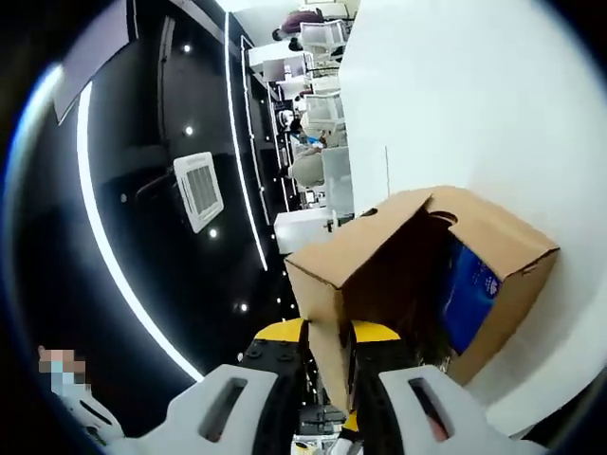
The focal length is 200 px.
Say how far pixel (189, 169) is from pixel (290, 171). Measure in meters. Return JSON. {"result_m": 1.42}
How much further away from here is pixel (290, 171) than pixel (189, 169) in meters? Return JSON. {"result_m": 0.72}
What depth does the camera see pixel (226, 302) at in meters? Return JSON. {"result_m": 2.88}
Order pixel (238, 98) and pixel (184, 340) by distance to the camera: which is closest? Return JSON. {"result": "pixel (184, 340)"}
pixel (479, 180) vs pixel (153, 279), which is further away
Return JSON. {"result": "pixel (153, 279)"}
